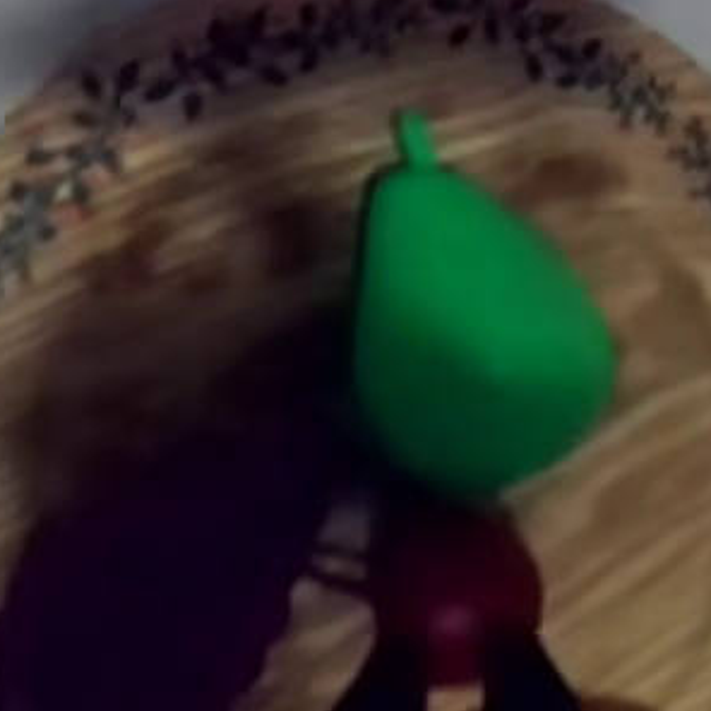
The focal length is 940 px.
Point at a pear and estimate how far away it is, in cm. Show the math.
Pixel: (486, 351)
Opposite edges: (360, 243), (573, 448)
Size in the image = √((573 - 360)² + (448 - 243)²) = 296 px
Real size ≈ 7.1 cm
Depth = focal length · real size / size in the image = 940 · 7.1 / 296 = 22.5 cm
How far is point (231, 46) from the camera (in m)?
0.22
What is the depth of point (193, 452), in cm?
23.8
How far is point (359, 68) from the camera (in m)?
0.23
